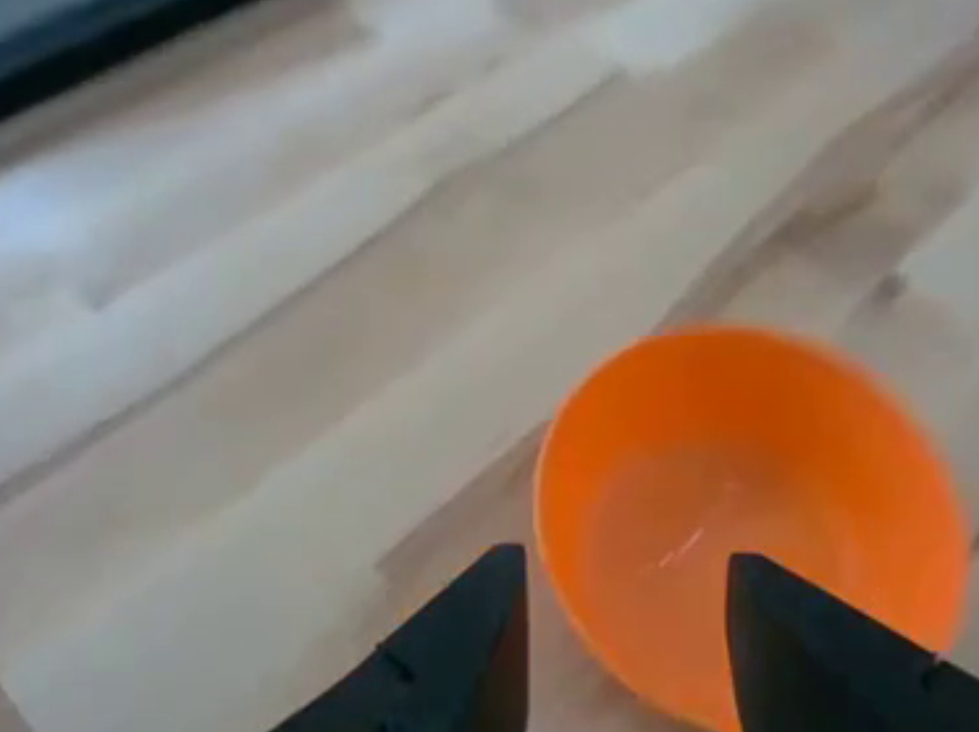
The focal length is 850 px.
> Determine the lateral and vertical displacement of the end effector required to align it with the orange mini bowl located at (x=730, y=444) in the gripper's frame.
1.8 in right, 1.7 in down
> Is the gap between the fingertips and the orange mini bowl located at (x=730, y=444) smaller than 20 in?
yes
